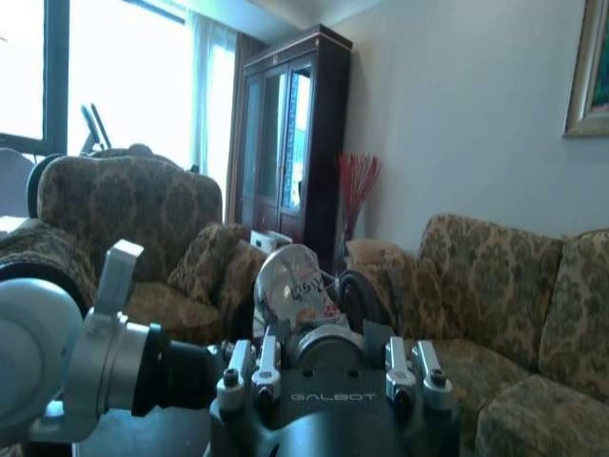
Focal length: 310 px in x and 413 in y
whats closer to the camera the surface at x=552, y=265 or the surface at x=75, y=72 Should be the surface at x=552, y=265.
I want to know how far the surface at x=400, y=131 is from the camera. A rough figure will do. Roughly 2.6 m from the viewpoint.
Is the surface at x=226, y=60 less than 7 m out from the lens? Yes.
Compute the norm of the vector from the surface at x=75, y=72 to the surface at x=337, y=24. A rough figure will do. roughly 2.8 m
Find the distance between the surface at x=400, y=131 and the surface at x=209, y=205. A rough figure will do. Roughly 1.6 m.
